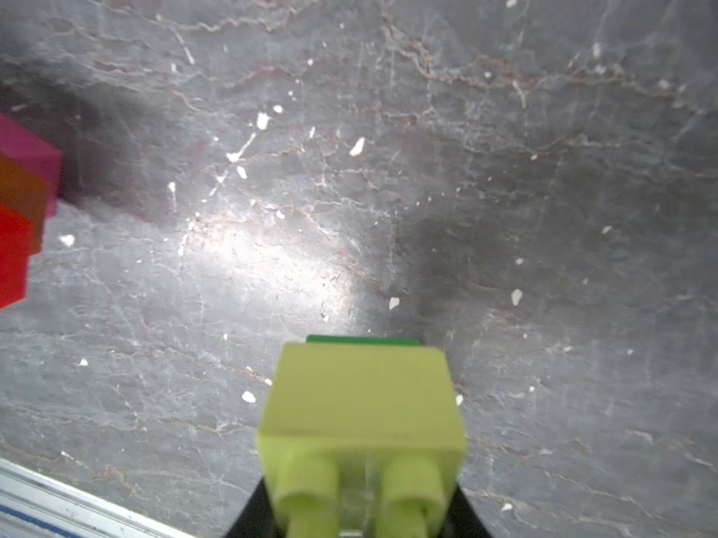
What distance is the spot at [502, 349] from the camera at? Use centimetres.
It's roughly 13.6 cm from the lens.
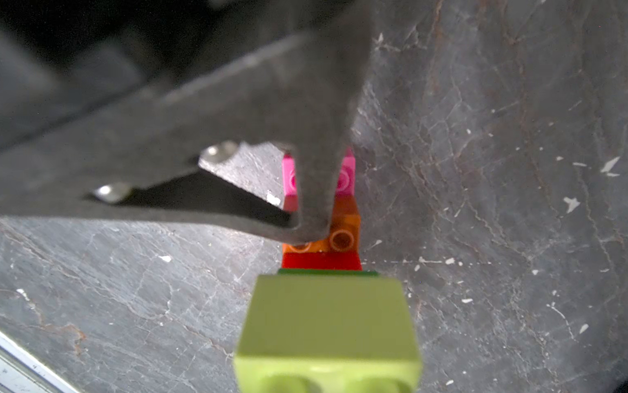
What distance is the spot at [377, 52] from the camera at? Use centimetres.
It's roughly 11.8 cm from the lens.
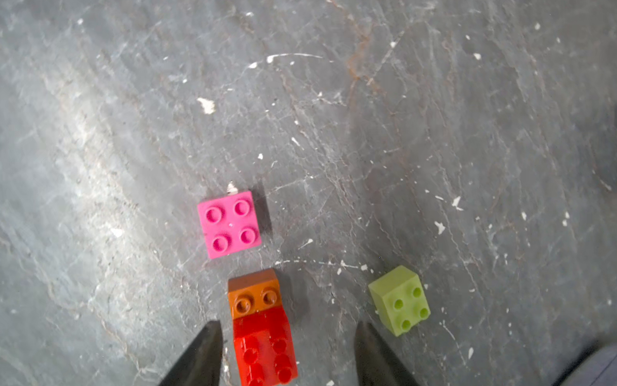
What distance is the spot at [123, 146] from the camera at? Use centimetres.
It's roughly 15.0 cm from the lens.
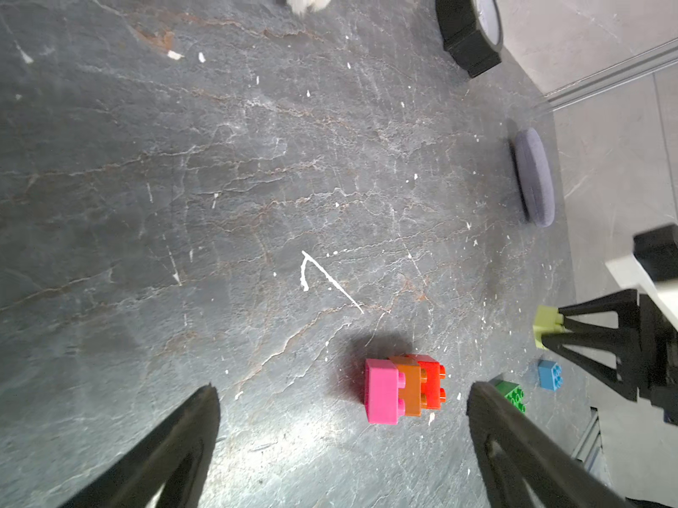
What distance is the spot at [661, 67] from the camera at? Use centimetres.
It's roughly 59.0 cm from the lens.
